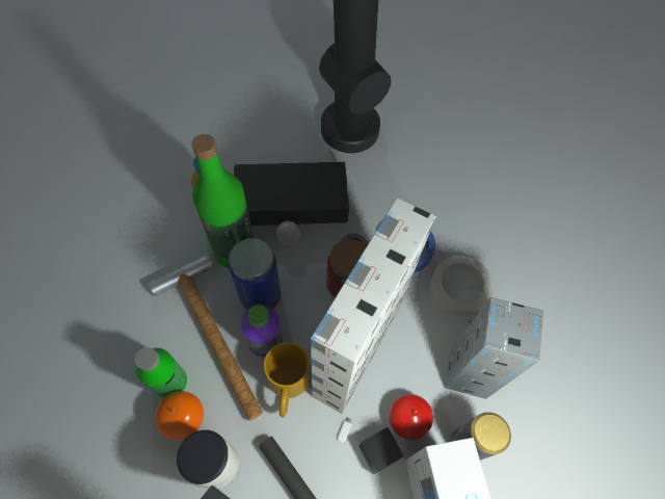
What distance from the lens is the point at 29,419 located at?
793 mm

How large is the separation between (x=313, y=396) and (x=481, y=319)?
0.297 m

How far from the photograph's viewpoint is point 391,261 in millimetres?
601

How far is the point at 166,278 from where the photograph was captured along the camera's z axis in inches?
34.69

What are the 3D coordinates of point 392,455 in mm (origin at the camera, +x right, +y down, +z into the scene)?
(86, 297, 741)

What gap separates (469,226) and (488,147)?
0.662 feet

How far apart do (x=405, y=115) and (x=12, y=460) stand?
93.3 centimetres

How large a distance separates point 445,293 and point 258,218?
360 millimetres

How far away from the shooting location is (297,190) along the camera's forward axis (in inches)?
37.19

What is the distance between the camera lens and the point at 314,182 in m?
0.954

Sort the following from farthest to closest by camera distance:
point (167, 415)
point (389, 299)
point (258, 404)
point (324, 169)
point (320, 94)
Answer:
point (320, 94)
point (324, 169)
point (258, 404)
point (167, 415)
point (389, 299)

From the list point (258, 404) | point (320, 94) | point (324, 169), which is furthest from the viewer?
point (320, 94)

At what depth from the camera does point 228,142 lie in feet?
3.457

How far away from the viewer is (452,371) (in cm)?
79.8

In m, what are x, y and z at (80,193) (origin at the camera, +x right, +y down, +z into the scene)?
(-0.482, -0.106, 0.986)

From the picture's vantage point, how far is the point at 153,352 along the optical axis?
71.1 cm

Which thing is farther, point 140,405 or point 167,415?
point 140,405

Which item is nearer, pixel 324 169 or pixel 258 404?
pixel 258 404

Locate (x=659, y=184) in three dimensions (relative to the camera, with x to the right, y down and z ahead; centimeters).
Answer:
(65.8, -13.1, 103.7)

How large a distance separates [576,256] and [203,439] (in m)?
0.721

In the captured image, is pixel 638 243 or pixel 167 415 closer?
pixel 167 415

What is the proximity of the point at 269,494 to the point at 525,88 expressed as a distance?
971 mm

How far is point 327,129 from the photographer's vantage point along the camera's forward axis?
1.033 meters
